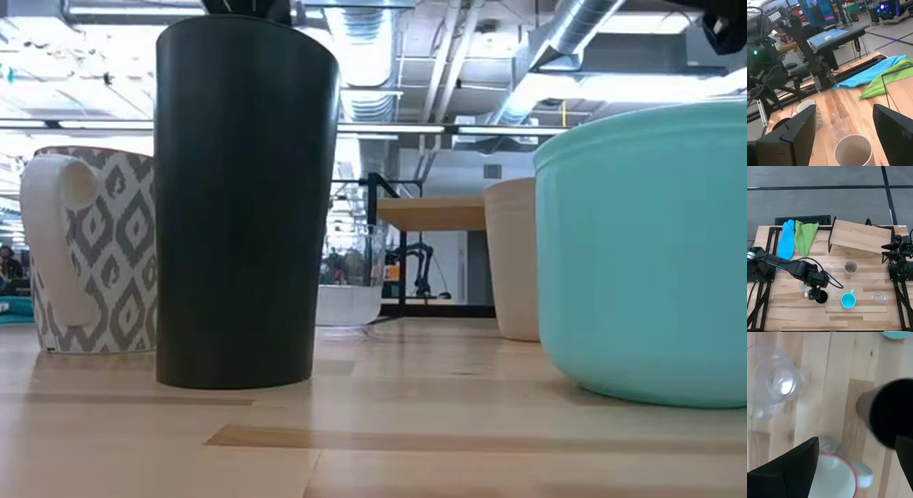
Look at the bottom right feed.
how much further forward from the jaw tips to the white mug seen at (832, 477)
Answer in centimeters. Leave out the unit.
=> 4.9
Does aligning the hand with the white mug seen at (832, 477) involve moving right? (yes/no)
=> no
